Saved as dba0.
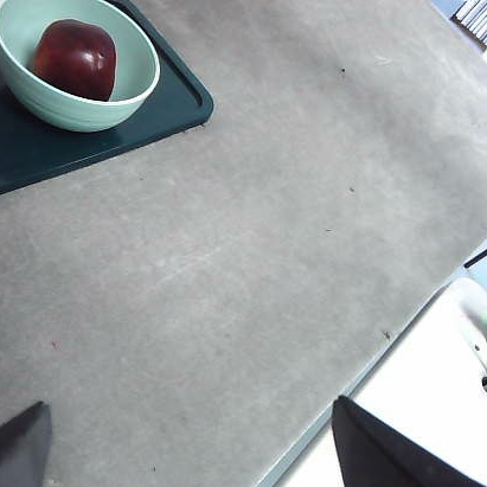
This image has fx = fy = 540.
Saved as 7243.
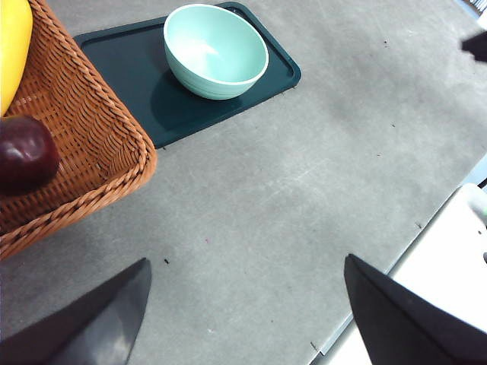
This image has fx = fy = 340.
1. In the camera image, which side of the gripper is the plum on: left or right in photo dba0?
left
